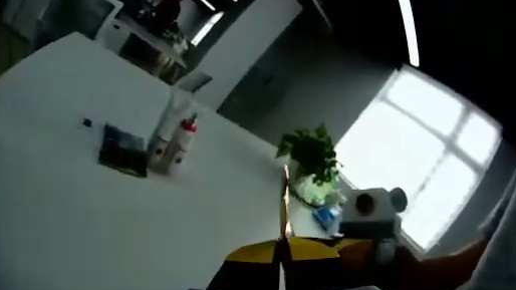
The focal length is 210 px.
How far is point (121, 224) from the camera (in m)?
0.25
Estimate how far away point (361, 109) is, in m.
2.69
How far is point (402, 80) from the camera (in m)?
2.54
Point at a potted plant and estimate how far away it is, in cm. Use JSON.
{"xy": [308, 147], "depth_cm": 123.3}
